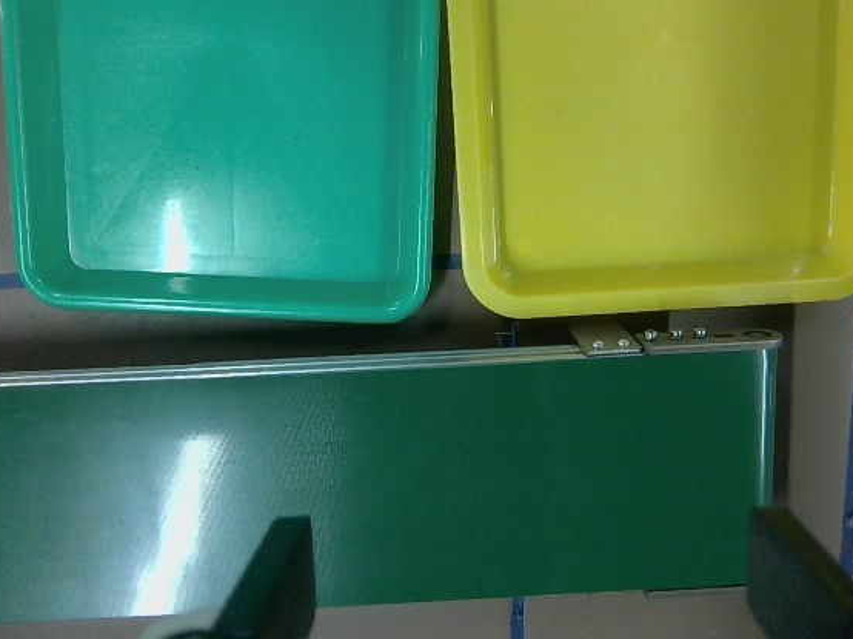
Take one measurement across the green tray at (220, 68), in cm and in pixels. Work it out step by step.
Actual size ~ 24.9 cm
Edges: (8, 110), (434, 110)
Apparent size = 434 - 8 = 426 px
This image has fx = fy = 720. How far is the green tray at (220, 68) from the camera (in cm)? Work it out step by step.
Distance from the camera = focal length * actual size / apparent size = 720 * 24.9 / 426 = 42.1 cm
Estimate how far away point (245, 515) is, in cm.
42.1
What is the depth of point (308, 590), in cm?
14.2
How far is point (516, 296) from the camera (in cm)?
43.8
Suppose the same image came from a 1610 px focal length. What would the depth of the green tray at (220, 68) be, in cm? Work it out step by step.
Distance from the camera = focal length * actual size / apparent size = 1610 * 24.9 / 426 = 94.1 cm
